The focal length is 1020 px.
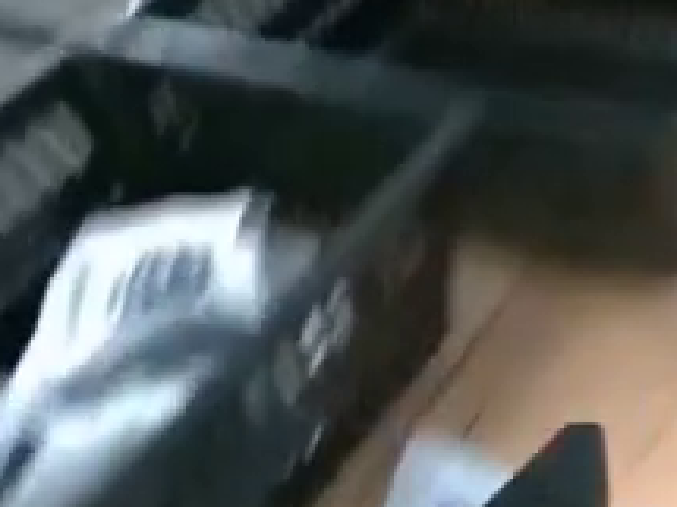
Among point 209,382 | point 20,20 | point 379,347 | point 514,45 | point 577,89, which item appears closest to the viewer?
point 209,382

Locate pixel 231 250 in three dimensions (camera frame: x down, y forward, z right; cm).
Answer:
(0.0, 21.9, -2.1)

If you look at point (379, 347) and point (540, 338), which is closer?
point (379, 347)

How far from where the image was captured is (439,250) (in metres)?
0.194

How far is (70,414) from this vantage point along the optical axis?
18.6 cm

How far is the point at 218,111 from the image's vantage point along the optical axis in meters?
0.233

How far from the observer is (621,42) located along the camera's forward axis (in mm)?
280

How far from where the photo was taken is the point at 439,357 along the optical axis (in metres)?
0.220

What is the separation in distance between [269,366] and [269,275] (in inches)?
1.97

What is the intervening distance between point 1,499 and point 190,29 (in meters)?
0.139

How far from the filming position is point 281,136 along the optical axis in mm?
223

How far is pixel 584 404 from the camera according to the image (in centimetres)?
19.7

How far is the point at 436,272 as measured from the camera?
0.649 ft

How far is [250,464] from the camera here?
174 millimetres

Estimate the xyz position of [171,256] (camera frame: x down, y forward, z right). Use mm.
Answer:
(1, 225, -33)

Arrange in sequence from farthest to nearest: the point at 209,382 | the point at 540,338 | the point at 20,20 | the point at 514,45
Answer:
the point at 20,20, the point at 514,45, the point at 540,338, the point at 209,382

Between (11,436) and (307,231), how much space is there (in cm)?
7.8

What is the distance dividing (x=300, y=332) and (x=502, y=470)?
0.171ft

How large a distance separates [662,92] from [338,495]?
136 millimetres

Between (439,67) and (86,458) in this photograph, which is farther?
(439,67)

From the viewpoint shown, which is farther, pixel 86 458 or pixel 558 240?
pixel 558 240

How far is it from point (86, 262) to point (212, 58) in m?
0.052

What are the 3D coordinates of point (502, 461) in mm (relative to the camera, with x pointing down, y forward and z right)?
(40, 194, 31)
